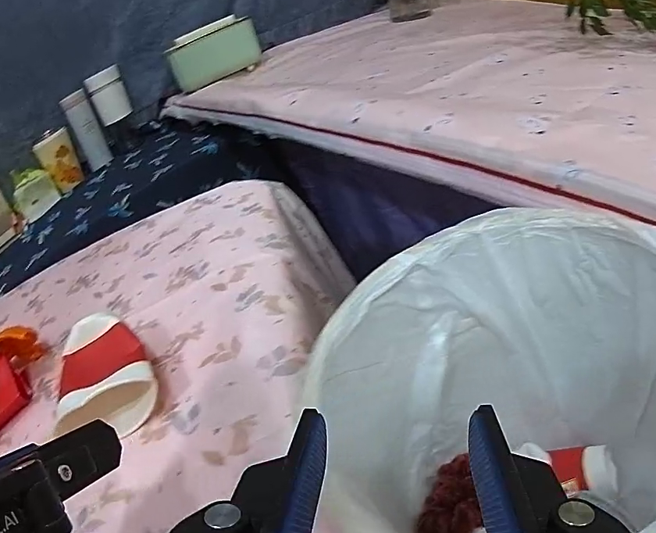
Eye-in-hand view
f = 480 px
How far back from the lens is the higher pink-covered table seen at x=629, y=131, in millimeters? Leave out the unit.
324
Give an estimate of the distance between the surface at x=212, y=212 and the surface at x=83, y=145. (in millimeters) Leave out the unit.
685
